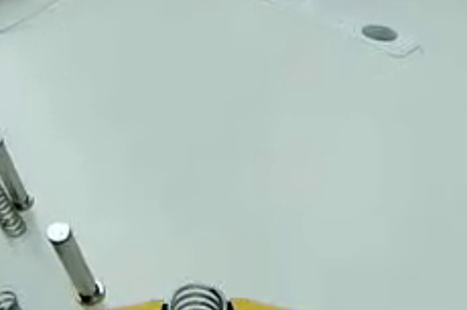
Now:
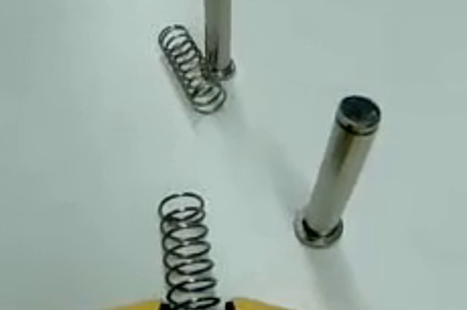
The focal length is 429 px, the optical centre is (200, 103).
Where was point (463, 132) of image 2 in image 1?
[195, 202]
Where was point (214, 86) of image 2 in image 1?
[17, 218]
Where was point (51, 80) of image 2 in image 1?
out of view
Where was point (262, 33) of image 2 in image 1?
[51, 166]
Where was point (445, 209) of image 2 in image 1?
[177, 262]
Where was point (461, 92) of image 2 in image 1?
[198, 170]
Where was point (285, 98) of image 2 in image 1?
[65, 213]
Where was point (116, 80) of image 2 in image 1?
out of view
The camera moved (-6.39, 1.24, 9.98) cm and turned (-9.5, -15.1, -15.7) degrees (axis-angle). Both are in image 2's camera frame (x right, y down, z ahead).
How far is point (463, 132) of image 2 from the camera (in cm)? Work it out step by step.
In image 1: (195, 202)
Lens distortion: too large to triangulate
Depth ~ 16.9 cm
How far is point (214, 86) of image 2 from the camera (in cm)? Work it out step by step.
In image 1: (17, 218)
Lens distortion: too large to triangulate
Depth ~ 19.0 cm
